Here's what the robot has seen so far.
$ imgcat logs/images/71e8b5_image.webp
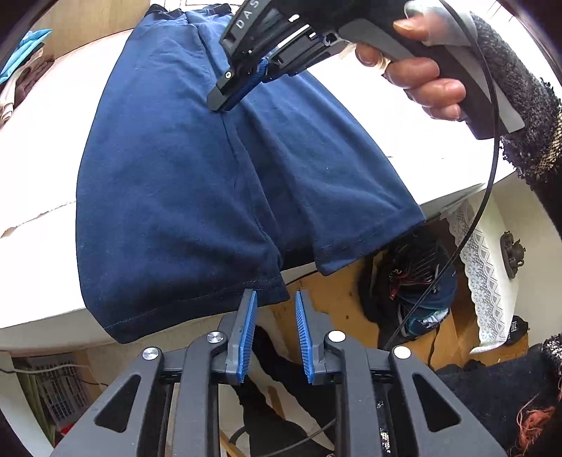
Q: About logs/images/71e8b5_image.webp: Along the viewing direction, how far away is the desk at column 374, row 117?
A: 27.8cm from the camera.
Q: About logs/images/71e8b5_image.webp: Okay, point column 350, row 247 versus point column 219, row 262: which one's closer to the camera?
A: Going with point column 219, row 262.
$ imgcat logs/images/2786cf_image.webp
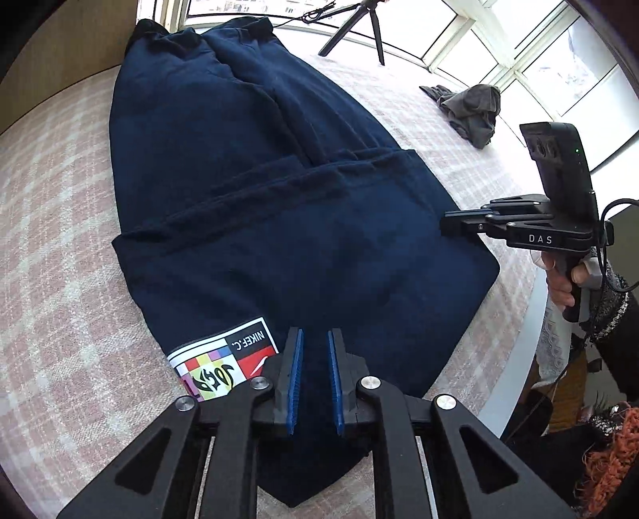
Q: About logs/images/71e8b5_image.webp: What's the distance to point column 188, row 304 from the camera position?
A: 12.1cm from the camera.
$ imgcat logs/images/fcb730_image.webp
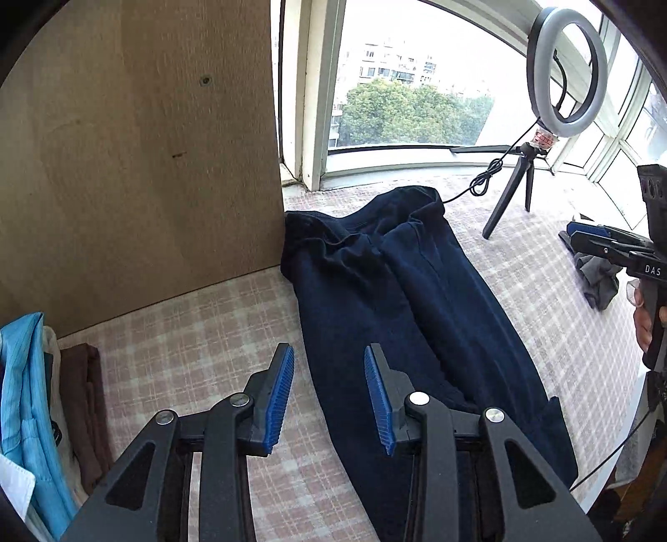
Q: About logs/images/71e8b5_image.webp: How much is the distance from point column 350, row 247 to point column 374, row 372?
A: It comes to 10.3cm.
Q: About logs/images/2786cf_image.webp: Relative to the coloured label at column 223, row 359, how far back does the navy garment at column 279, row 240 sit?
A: The navy garment at column 279, row 240 is farther by 3.7cm.
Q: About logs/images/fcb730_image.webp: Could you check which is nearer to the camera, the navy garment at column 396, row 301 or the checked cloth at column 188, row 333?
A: the checked cloth
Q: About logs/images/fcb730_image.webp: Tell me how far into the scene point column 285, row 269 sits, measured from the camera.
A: Roughly 27.8cm.
